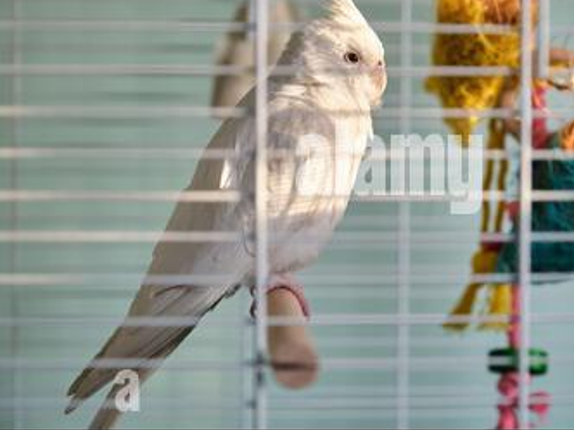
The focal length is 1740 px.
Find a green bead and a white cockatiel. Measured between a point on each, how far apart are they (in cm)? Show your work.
Green bead: pixel (512, 361), depth: about 98.3 cm
White cockatiel: pixel (294, 215), depth: about 95.9 cm
Difference in the image plane: about 14.8 cm
Depth difference = 98.3 - 95.9 = 2.4 cm
Distance = sqrt(difference in the image plane^2 + depth difference^2) = sqrt(14.8^2 + 2.4^2) = 15.0 cm
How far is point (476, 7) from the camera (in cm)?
102.0
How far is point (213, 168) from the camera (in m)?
0.97
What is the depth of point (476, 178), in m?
1.02
